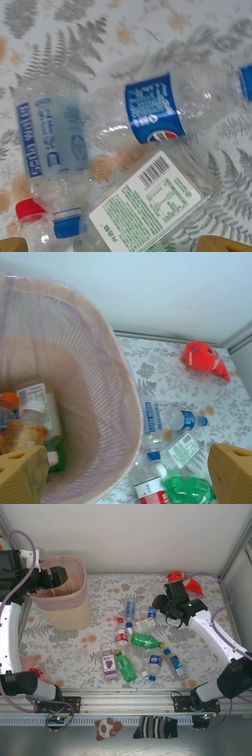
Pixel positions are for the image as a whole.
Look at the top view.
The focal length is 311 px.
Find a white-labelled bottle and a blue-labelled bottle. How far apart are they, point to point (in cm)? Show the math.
White-labelled bottle: at (134, 216), depth ≈ 27.0 cm
Blue-labelled bottle: at (173, 105), depth ≈ 24.9 cm
Difference in the image plane ≈ 9.8 cm
Depth difference = 27.0 − 24.9 = 2.1 cm
Distance = √(difference in the image plane² + depth difference²) = √(9.8² + 2.1²) = 10.0 cm
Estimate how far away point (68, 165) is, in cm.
29.7
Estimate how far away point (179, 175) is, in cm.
25.2
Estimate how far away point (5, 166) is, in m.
0.40
